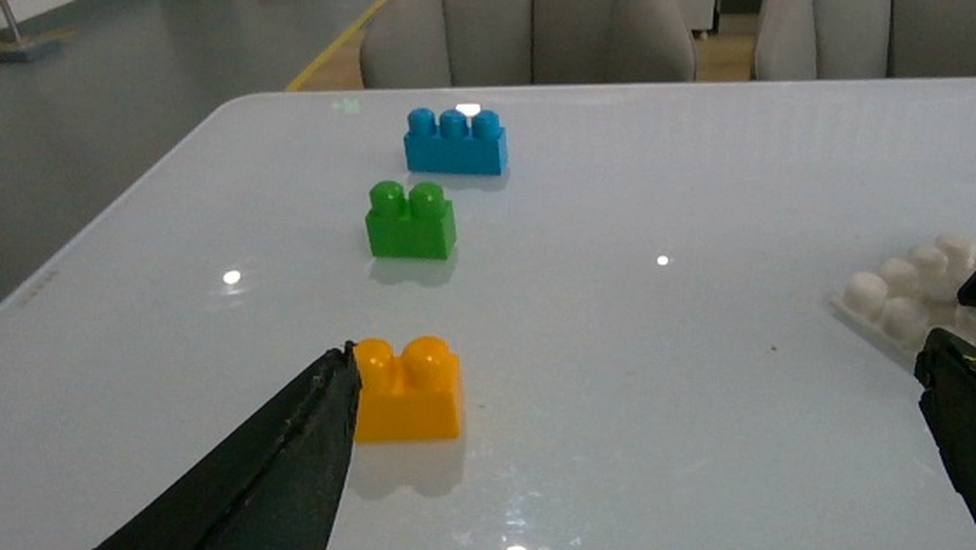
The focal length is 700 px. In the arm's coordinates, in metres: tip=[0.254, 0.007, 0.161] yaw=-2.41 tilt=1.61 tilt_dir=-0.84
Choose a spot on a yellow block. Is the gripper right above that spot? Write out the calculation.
Yellow block: at (409, 390)
Going straight down, the gripper lands: below the image
Gap right in the image ~ -0.084 m
Gap up in the image ~ 0.209 m
Image right, in the arm's axes = (cos(yaw), sin(yaw)) = (cos(-2.41), sin(-2.41)) = (-0.744, -0.668)
Image up, in the arm's axes = (-sin(yaw), cos(yaw)) = (0.668, -0.744)
Move = gap right * image right + gap up * image up = -0.084 * (-0.744, -0.668) + 0.209 * (0.668, -0.744) = (0.202, -0.099) m
Target = tip + move = (0.254, 0.007) + (0.202, -0.099) = (0.456, -0.092) m
Distance to move = sqrt(0.202**2 + (-0.099)**2) = 0.225 m
Lined up (within 0.02 m)? 0.225 >= 0.02, so no
